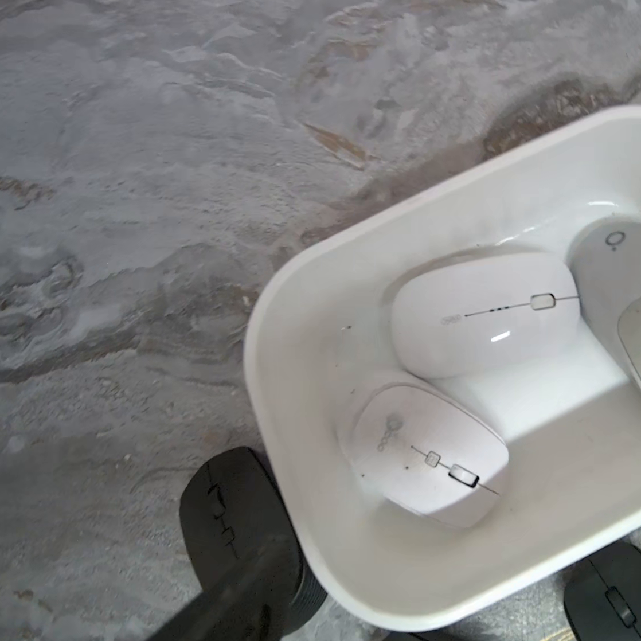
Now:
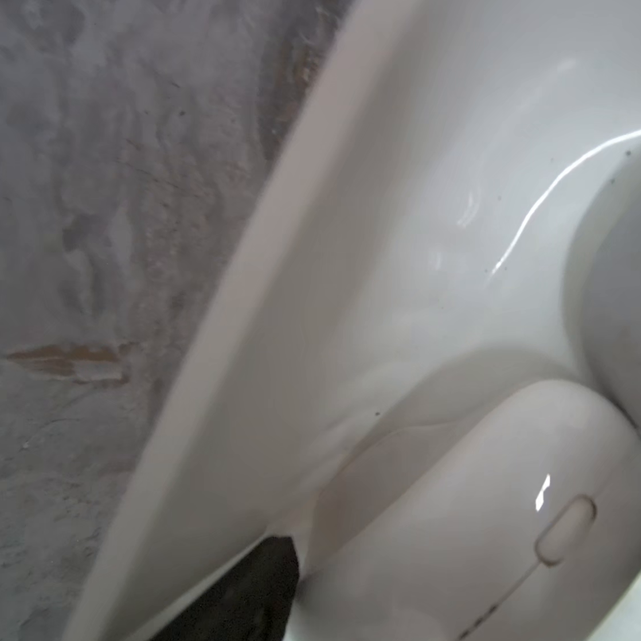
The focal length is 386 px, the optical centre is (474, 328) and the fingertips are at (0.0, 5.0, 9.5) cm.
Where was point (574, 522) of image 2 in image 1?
[546, 300]
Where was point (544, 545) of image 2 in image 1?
[534, 300]
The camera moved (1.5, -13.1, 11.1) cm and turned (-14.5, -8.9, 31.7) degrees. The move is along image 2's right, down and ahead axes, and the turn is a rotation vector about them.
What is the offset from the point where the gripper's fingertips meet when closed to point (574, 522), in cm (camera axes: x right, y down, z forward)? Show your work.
Same point in image 1: (546, 300)
Lens distortion: small
Without the rotation = (546, 300) rotated by (14.5, 8.9, -31.7) degrees = (557, 144)
Shift in y = 144 - 522 = -378 px
Pixels from centre = 144 - 328 = -184 px
Depth = (focal length * move down - pixels from centre * move ahead) / shift = (386 * (-13.1) - (-184) * 11.1) / (-378) = (-5056.6 - (-2042.4)) / (-378) = -3014.2 / (-378) = 8.0 cm
Right of the camera ~ 2.1 cm
Down from the camera ~ 3.8 cm
From the fingertips = (right, down, depth) - fingertips = (2.1, 3.8, 8.0) - (0.0, 5.0, 9.5) = (2.1, -1.2, -1.5) cm
Between the fingers? no
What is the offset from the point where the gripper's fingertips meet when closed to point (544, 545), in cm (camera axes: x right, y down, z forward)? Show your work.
Same point in image 1: (534, 300)
Lens distortion: small
Without the rotation = (534, 300) rotated by (14.5, 8.9, -31.7) degrees = (546, 152)
Shift in y = 152 - 545 = -393 px
Pixels from centre = 152 - 328 = -176 px
Depth = (focal length * move down - pixels from centre * move ahead) / shift = (386 * (-13.1) - (-176) * 11.1) / (-393) = (-5056.6 - (-1953.6)) / (-393) = -3103 / (-393) = 7.9 cm
Right of the camera ~ 1.4 cm
Down from the camera ~ 4.2 cm
From the fingertips = (right, down, depth) - fingertips = (1.4, 4.2, 7.9) - (0.0, 5.0, 9.5) = (1.4, -0.8, -1.6) cm
Between the fingers? maybe
